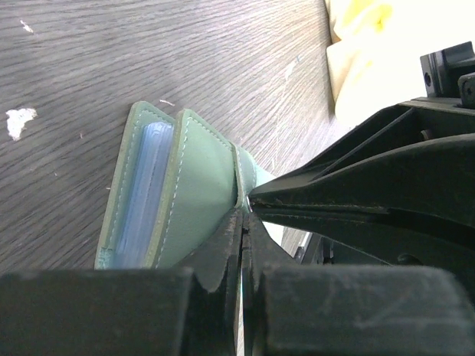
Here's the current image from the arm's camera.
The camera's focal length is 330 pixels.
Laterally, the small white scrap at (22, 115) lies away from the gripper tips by 0.061 meters to the left.
